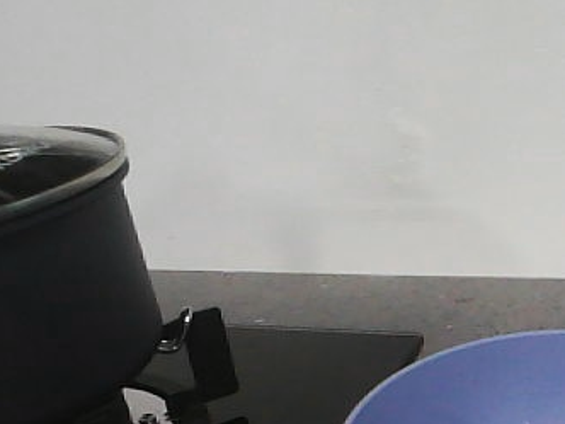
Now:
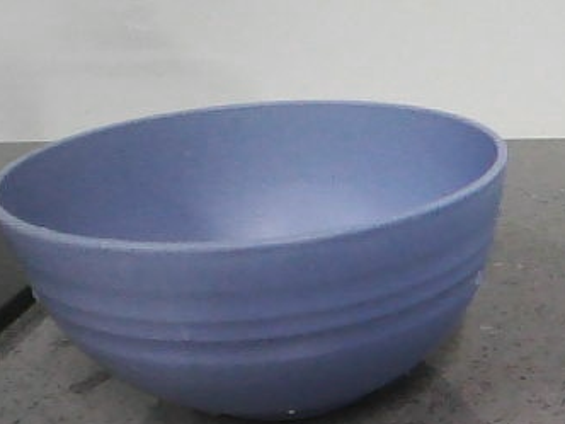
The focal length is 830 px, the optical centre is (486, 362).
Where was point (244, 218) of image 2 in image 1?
out of view
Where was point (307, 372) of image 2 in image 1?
out of view
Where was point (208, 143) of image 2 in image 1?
[490, 368]
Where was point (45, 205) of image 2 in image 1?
out of view
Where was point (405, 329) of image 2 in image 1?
out of view
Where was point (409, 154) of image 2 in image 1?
out of view
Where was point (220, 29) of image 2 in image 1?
[475, 183]
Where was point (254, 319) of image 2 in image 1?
out of view
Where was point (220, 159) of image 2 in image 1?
[499, 382]
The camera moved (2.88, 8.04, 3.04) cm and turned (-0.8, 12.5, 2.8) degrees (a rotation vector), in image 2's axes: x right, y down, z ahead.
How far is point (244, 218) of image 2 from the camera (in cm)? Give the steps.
Match in image 1: out of view, so can't triangulate
Depth ~ 31.1 cm
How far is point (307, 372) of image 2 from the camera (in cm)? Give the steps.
Match in image 1: out of view, so can't triangulate
Depth ~ 21.7 cm
